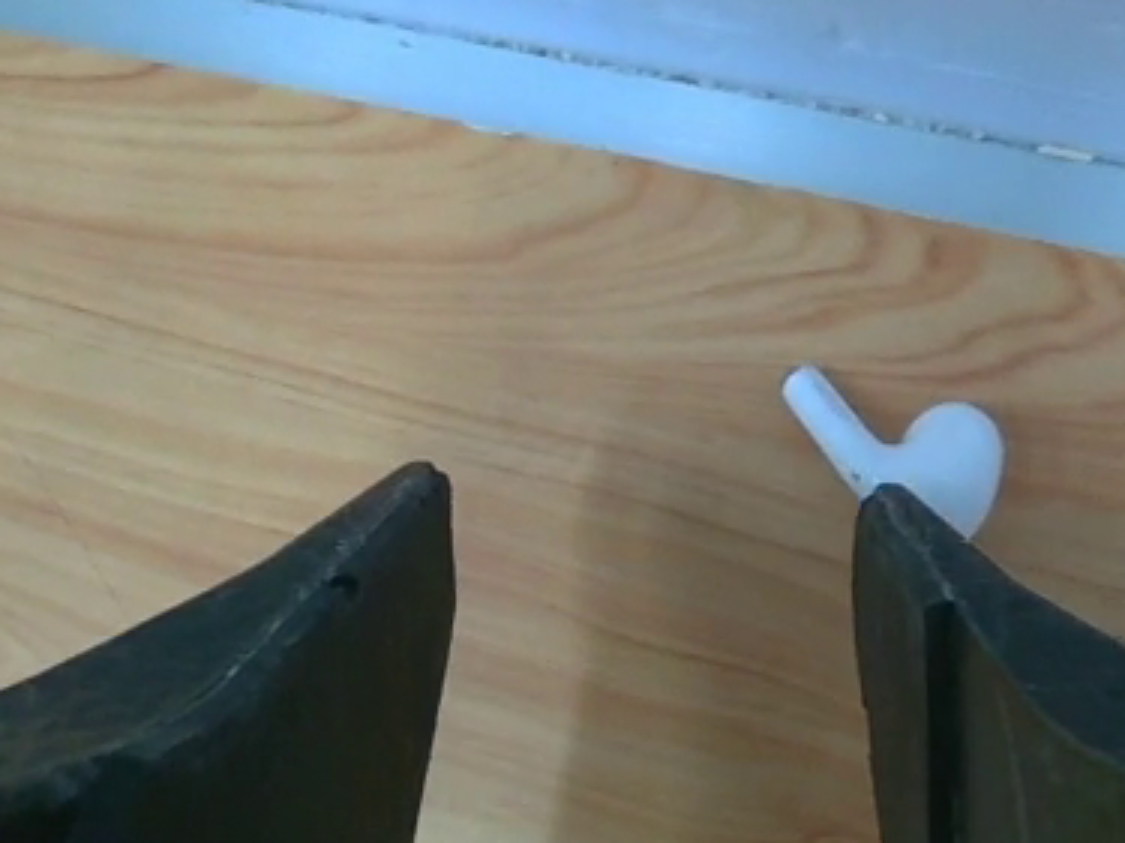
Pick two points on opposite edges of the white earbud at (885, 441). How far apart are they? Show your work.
Physical size ~ 2.9 cm
Edges: (790, 409), (998, 480)
Size in the image = sqrt((998 - 790)**2 + (480 - 409)**2) = 220 px
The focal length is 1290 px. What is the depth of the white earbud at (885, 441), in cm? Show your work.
Distance = focal length * physical size / size in the image = 1290 * 2.9 / 220 = 17.0 cm
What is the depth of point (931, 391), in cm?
17.5
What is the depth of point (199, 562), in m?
0.186
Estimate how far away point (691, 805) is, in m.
0.165
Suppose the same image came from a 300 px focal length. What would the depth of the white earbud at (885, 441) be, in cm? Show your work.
Distance = focal length * physical size / size in the image = 300 * 2.9 / 220 = 4.0 cm
